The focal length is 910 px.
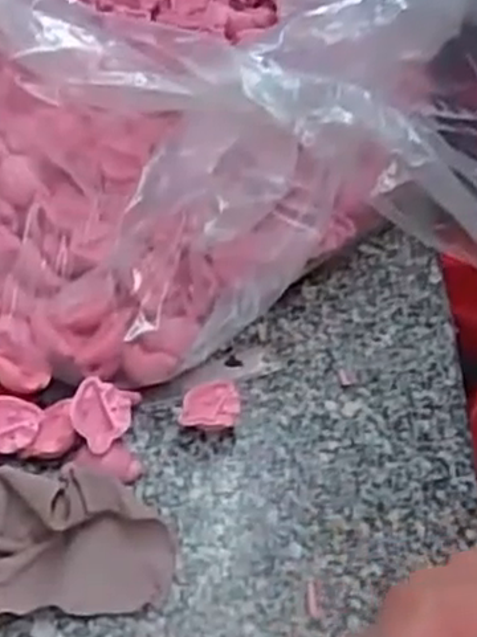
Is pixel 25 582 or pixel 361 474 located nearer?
pixel 25 582

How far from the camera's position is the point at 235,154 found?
0.49 metres

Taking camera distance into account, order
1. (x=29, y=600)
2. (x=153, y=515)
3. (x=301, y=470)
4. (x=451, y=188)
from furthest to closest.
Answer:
(x=451, y=188) → (x=301, y=470) → (x=153, y=515) → (x=29, y=600)

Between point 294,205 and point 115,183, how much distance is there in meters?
0.10

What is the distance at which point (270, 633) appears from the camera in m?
0.38

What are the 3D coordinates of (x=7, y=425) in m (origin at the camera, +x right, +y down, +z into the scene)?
(-0.112, 0.052, 0.433)

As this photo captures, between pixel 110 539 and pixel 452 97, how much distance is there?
32.9 cm

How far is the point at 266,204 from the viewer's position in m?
0.49

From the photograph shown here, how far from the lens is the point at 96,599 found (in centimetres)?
37.9

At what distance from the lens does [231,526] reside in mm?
425

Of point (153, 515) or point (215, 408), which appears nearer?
point (153, 515)

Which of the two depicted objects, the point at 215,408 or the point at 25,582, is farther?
the point at 215,408

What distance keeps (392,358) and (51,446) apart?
21.0 cm

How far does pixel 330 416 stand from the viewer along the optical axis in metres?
0.49

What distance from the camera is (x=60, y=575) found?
1.251ft

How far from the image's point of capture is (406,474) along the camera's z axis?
1.523ft

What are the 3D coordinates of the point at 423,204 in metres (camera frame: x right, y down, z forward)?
(0.102, -0.062, 0.512)

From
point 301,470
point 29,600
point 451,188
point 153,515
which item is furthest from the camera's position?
point 451,188

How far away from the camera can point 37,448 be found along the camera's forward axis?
434 mm

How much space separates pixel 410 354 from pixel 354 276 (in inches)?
2.90

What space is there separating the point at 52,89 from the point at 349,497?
0.793 feet

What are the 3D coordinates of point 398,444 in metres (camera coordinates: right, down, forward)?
(0.085, 0.067, 0.480)

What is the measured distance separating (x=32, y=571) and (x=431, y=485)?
20.5cm
